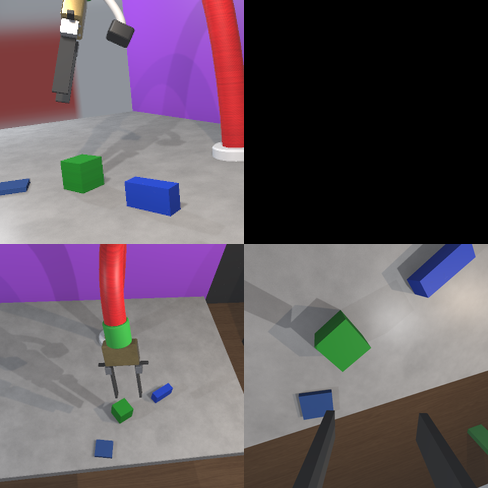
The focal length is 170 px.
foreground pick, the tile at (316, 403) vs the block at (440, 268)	the block
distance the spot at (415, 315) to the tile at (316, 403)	20.8 centimetres
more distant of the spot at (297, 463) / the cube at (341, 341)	the spot at (297, 463)
